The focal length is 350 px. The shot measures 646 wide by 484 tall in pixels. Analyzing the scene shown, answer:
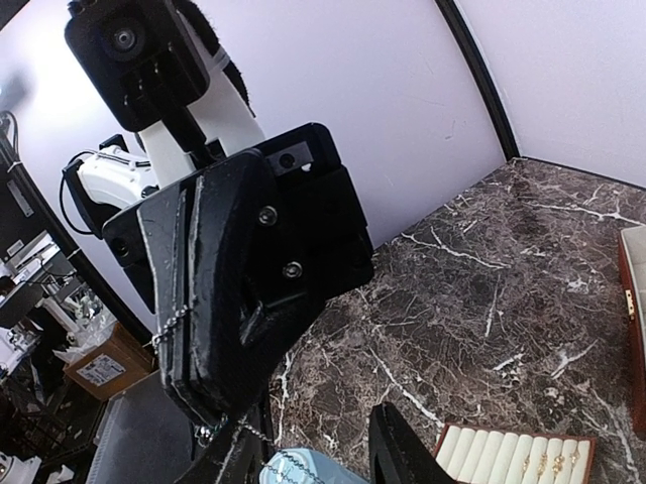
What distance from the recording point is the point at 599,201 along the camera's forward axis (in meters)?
0.438

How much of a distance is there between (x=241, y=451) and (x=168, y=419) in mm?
647

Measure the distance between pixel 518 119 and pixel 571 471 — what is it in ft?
2.394

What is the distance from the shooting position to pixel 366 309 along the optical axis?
58.1 centimetres

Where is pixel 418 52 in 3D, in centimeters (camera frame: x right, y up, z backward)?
(23.1, 41.8, -65.9)

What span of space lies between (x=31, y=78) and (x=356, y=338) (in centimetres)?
83.3

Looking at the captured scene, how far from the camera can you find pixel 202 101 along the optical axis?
0.121 meters

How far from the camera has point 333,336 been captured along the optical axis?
0.565 metres

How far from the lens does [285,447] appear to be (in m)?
0.413

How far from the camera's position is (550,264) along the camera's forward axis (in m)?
0.415

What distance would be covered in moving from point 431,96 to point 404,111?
0.260 feet

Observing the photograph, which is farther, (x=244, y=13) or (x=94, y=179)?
(x=244, y=13)

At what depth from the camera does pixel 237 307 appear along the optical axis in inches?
3.05

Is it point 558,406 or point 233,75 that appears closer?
point 233,75

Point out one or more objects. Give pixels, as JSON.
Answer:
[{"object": "chain", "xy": [169, 326]}]

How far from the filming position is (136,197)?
0.277 meters

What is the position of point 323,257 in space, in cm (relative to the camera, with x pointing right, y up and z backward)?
(0.4, -0.6, -14.0)

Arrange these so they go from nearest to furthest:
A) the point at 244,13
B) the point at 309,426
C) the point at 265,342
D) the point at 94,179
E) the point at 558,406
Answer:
the point at 265,342, the point at 558,406, the point at 94,179, the point at 309,426, the point at 244,13
